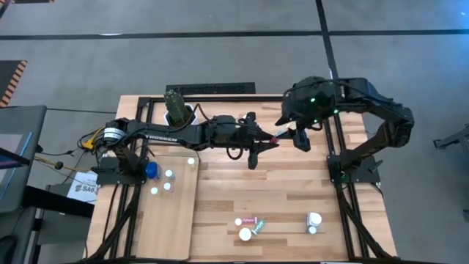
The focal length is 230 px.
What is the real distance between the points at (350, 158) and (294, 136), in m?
0.399
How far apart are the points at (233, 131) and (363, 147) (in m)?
0.465
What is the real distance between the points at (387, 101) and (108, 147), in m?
0.760
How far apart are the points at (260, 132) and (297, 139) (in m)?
0.161
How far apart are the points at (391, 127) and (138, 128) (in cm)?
72.9
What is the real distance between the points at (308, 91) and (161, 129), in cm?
41.8
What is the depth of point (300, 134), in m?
0.607
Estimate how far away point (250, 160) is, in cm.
67.9
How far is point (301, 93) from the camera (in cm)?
54.9
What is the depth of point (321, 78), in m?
0.522
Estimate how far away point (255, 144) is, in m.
0.715
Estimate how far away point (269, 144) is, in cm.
73.3
